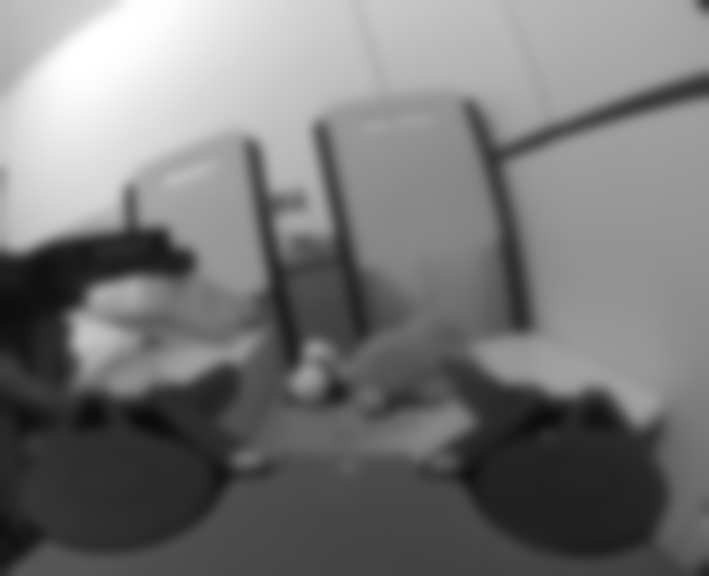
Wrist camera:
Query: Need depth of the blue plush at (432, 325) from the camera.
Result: ~460 mm
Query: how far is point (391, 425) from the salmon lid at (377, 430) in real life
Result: ~16 mm
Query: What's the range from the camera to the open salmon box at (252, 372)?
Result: ~434 mm
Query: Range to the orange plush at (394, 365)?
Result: ~368 mm
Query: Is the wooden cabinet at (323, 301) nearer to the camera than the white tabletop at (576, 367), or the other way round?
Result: the white tabletop
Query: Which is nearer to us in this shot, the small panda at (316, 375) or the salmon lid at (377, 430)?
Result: the salmon lid
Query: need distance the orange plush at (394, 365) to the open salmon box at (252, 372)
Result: ~197 mm
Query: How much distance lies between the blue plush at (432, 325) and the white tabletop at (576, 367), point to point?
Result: ~238 mm
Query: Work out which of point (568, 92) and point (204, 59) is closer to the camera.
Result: point (568, 92)
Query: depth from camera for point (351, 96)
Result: ~1367 mm
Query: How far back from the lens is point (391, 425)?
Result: ~338 mm
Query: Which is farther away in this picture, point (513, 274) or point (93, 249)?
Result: point (513, 274)
